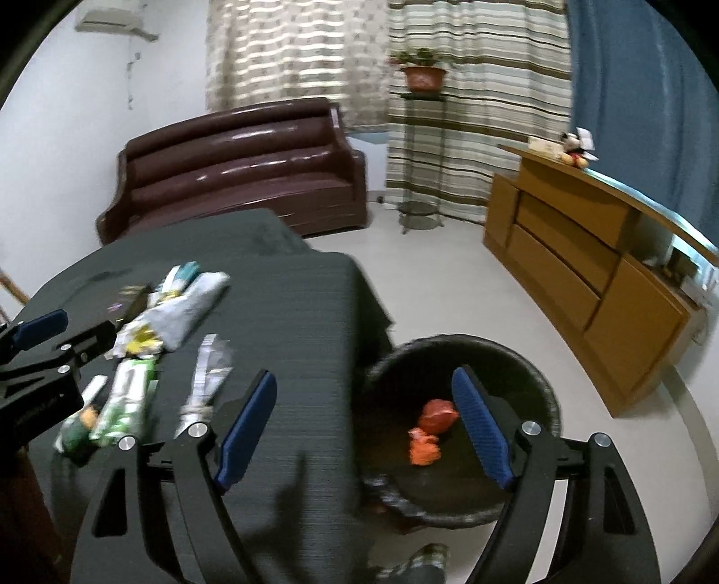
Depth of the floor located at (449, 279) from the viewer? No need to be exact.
Approximately 53 inches

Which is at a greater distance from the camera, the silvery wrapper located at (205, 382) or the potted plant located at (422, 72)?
The potted plant

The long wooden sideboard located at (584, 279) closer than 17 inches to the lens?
Nope

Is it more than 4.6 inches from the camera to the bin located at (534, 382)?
Yep

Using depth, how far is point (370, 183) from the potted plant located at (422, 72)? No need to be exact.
Approximately 45 inches

